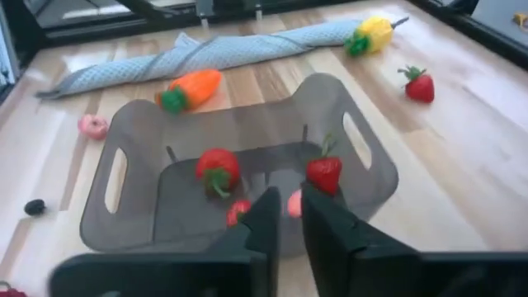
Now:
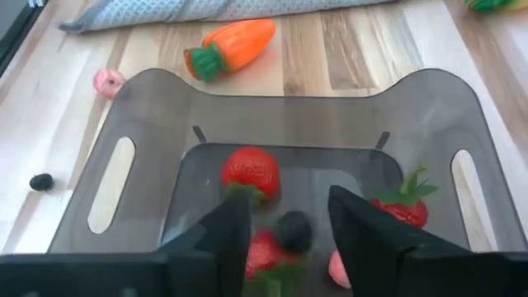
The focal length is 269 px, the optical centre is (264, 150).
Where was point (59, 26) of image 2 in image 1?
[36, 95]
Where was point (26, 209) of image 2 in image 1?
[19, 233]
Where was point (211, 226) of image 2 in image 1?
on the gripper
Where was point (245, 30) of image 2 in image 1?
[198, 77]
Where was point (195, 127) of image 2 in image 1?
[167, 147]
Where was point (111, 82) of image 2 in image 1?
[95, 123]
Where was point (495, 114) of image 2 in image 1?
[374, 109]
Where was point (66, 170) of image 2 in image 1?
[56, 197]
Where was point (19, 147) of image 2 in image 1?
[4, 188]
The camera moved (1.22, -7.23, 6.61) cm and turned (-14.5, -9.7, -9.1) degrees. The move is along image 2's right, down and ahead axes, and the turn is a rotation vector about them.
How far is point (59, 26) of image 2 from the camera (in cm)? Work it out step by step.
Match in image 1: (36, 95)
Lens distortion: small
Without the rotation = (36, 95) rotated by (14.5, 9.7, 9.1) degrees = (103, -2)
Parallax in x = 103 - 59 = 44 px
Pixels from centre = 103 - 264 = -161 px
Depth = (focal length * move right - pixels from centre * move ahead) / parallax = (269 * 1.22 - (-161) * 6.61) / 44 = (328.18 - (-1064.21)) / 44 = 1392.39 / 44 = 31.6 cm
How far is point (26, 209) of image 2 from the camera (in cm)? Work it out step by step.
Match in image 1: (19, 233)
Lens distortion: small
Without the rotation = (19, 233) rotated by (14.5, 9.7, 9.1) degrees = (93, 127)
Parallax in y = 127 - 209 = -82 px
Pixels from centre = 127 - 150 = -23 px
Depth = (focal length * move down - pixels from centre * move ahead) / parallax = (269 * (-7.23) - (-23) * 6.61) / (-82) = (-1944.87 - (-152.03)) / (-82) = -1792.84 / (-82) = 21.9 cm
